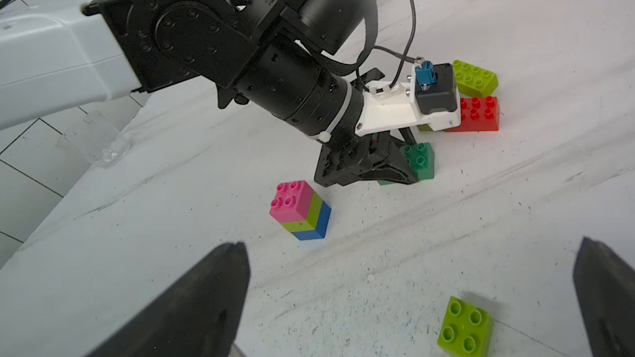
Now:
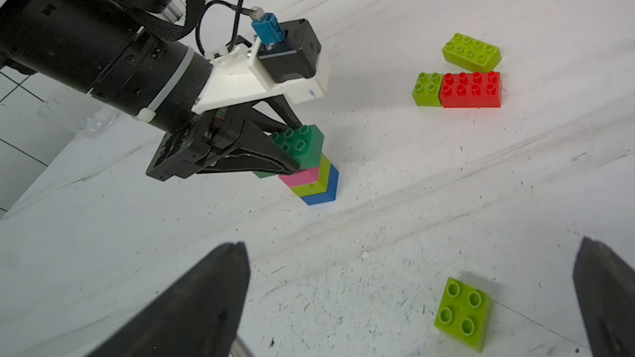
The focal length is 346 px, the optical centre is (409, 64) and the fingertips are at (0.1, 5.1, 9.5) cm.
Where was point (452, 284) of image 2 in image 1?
[454, 303]
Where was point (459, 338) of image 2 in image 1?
out of view
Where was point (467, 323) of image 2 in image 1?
[469, 341]
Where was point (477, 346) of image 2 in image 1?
out of view
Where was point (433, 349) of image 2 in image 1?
out of view
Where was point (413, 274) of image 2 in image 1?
[417, 295]
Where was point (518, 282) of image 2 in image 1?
[518, 301]
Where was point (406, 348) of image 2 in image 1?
out of view
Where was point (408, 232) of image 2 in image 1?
[411, 254]
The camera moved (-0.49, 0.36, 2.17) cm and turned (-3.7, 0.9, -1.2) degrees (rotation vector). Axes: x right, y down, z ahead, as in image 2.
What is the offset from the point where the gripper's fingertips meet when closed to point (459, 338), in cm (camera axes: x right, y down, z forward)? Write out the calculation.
Match in image 1: out of view, so can't triangulate
Depth by eye ≈ 23.5 cm
Right of the camera ≈ 3.4 cm
Down from the camera ≈ 17.4 cm
Offset = (right, down, depth) − fingertips = (3.4, 17.4, 23.5) − (0.1, 5.1, 9.5) = (3.3, 12.3, 14.0) cm
Would the fingertips close on that exact spot? no
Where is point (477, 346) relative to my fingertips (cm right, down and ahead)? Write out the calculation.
Match in image 1: out of view, so can't triangulate
Depth by eye ≈ 23.0 cm
Right of the camera ≈ 4.5 cm
Down from the camera ≈ 17.5 cm
Offset = (right, down, depth) − fingertips = (4.5, 17.5, 23.0) − (0.1, 5.1, 9.5) = (4.4, 12.4, 13.5) cm
Would the fingertips close on that exact spot? no
